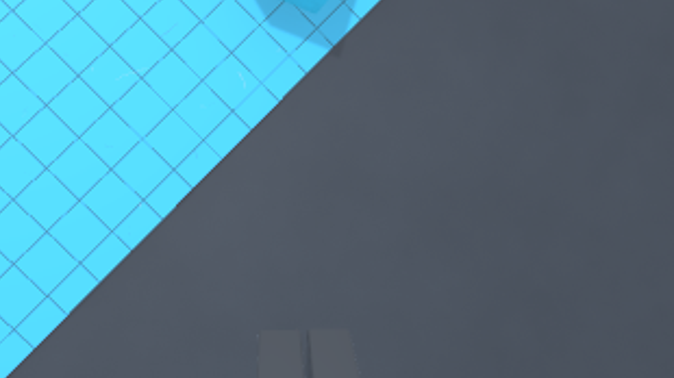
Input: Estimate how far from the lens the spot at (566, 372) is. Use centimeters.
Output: roughly 39.7 centimeters
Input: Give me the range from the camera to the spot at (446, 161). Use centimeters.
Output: roughly 39.4 centimeters
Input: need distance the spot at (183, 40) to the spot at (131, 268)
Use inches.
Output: roughly 3.9 inches
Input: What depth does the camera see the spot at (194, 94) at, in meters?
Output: roughly 0.359 meters
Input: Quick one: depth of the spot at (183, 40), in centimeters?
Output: roughly 36.1 centimeters
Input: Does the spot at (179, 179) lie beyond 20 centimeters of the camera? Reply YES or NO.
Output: YES
